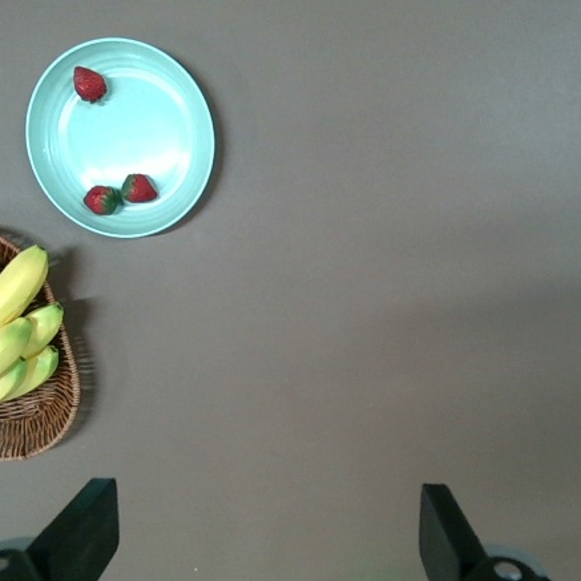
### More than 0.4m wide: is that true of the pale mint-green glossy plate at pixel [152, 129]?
No

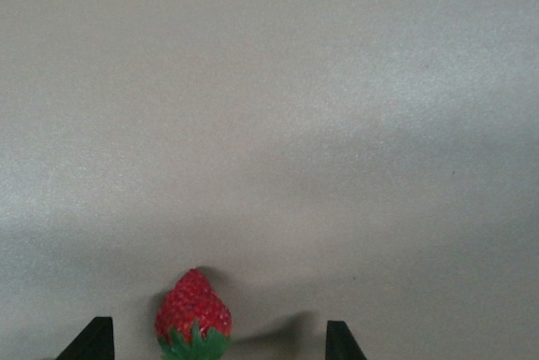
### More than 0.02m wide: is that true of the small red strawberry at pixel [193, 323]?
Yes

